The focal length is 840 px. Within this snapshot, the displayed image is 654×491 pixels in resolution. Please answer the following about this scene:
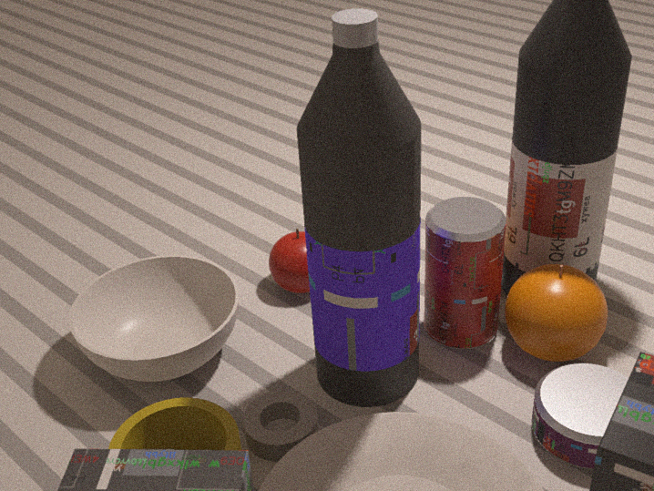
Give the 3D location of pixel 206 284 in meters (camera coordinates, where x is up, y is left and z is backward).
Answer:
(-0.037, 0.113, -0.779)

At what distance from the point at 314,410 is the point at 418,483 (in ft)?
0.33

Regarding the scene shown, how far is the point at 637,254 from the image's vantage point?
83.8 cm

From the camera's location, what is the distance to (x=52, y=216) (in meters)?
0.96

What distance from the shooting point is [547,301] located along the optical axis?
2.209 feet

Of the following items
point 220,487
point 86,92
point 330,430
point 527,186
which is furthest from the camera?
point 86,92

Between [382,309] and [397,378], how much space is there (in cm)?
7.7

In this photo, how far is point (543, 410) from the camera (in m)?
0.62

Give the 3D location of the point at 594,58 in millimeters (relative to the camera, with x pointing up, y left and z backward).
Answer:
(142, -204, -637)

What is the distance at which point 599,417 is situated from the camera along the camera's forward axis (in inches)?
24.13

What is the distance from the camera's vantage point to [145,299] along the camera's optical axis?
2.577ft

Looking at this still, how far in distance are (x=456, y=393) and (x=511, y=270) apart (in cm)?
14.4

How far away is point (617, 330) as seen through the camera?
745 mm

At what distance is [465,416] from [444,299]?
0.328 ft

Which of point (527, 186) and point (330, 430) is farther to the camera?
point (527, 186)

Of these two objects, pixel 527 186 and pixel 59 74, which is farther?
pixel 59 74

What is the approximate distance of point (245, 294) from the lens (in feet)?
2.69
